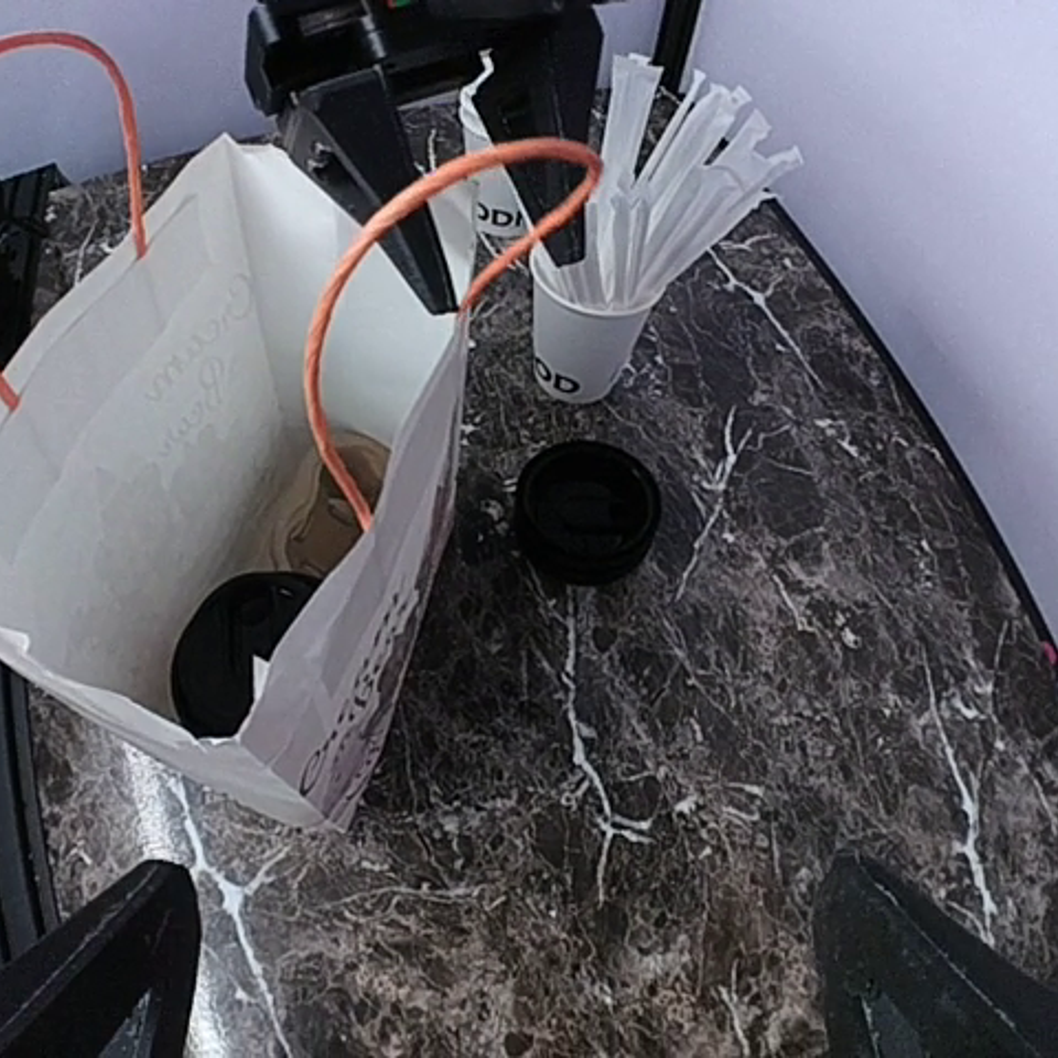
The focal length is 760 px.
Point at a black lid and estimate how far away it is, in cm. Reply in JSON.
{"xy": [585, 497], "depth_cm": 47.7}
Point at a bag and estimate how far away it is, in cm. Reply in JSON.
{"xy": [95, 508], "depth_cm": 26.2}
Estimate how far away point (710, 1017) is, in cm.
35.8
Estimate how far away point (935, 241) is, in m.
0.523
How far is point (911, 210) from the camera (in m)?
0.537
